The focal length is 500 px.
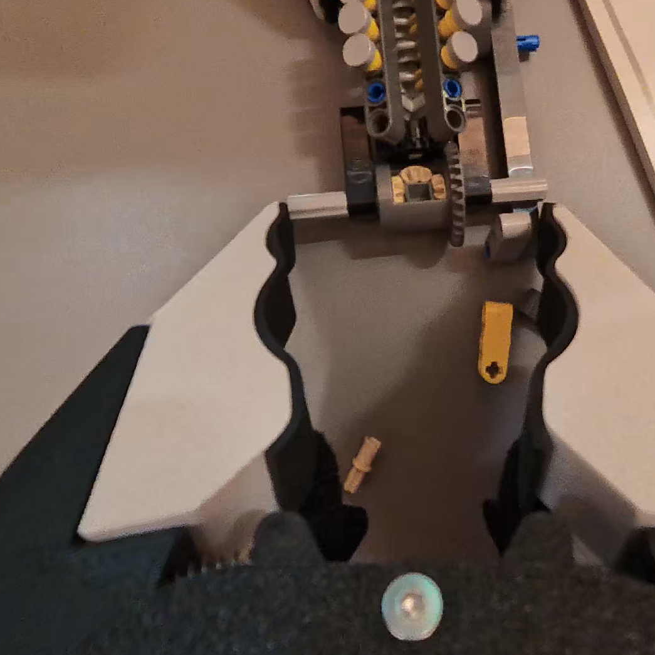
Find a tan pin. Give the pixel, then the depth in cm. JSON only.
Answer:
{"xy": [361, 463], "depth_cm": 15.0}

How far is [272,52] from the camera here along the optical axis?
157mm

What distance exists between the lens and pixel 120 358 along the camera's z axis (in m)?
0.093

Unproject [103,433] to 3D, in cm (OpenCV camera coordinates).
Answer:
(-3.0, 1.4, 8.1)

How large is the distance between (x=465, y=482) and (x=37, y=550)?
0.111 m

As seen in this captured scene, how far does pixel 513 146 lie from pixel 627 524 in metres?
0.110

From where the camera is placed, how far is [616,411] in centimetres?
7.0

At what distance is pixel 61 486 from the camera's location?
7.6 cm

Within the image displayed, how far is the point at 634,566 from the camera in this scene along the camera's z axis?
0.203 feet

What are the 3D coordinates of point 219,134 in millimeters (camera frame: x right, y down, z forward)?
(-32, -62, 160)

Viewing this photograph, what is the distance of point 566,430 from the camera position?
69mm

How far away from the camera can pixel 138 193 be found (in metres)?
0.165

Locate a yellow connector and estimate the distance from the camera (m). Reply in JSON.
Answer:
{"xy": [494, 340], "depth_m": 0.140}

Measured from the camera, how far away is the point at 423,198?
0.432ft
